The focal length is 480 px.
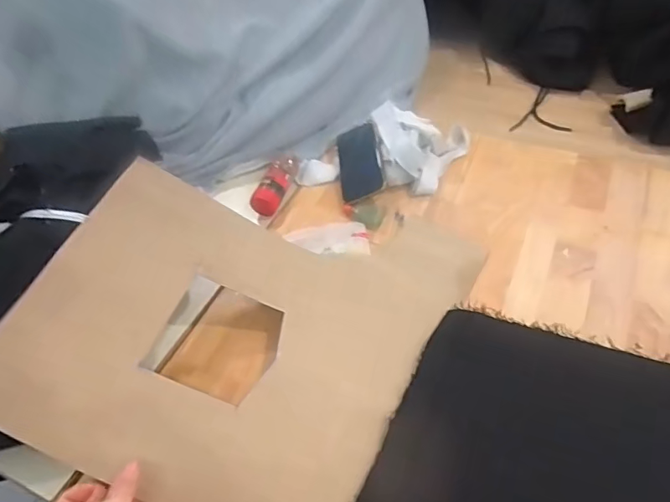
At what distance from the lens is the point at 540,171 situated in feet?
2.338

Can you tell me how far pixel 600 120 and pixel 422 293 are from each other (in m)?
0.482

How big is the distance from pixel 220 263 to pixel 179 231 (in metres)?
0.059

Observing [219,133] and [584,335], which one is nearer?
[584,335]

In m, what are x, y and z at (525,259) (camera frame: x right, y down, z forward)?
(0.252, 0.012, 0.615)

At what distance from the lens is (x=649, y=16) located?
2.495 ft

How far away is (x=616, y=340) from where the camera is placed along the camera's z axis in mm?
525

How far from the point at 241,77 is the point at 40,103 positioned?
350 mm

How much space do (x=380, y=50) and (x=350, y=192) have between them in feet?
1.030

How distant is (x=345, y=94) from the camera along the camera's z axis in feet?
2.783

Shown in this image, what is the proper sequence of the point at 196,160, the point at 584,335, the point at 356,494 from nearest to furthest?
the point at 356,494
the point at 584,335
the point at 196,160

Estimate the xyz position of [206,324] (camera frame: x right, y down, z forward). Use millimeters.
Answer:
(-160, 92, 625)

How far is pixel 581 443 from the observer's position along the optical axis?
0.422 metres

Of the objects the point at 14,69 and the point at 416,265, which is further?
the point at 14,69

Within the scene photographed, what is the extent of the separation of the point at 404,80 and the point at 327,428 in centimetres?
64.3

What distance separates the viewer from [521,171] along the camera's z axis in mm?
717

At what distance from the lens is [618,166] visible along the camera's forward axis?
69.7 centimetres

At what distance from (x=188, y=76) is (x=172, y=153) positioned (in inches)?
4.89

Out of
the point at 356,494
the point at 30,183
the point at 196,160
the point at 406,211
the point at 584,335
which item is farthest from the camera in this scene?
the point at 196,160

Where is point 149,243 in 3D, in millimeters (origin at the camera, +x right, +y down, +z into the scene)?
(-205, -9, 560)

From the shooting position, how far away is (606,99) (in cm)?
83.3

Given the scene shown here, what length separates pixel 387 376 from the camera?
1.774 ft

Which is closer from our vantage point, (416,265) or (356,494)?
(356,494)
